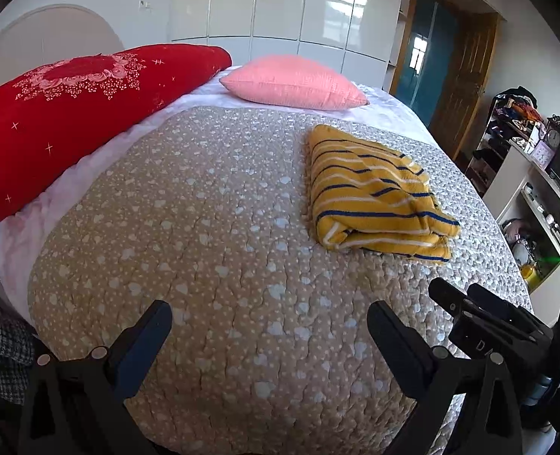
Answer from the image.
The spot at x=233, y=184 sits 33.3cm from the camera.
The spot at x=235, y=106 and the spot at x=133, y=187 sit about 41.8cm from each other.
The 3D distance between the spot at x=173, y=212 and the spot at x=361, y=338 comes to 26.3cm.
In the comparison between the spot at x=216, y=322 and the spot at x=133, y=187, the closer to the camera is the spot at x=216, y=322.
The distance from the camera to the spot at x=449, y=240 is 30.7cm.
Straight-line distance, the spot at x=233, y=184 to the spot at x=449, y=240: 35.5cm.
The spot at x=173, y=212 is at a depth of 27.9cm.
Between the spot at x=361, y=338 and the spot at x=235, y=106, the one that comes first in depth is the spot at x=361, y=338.
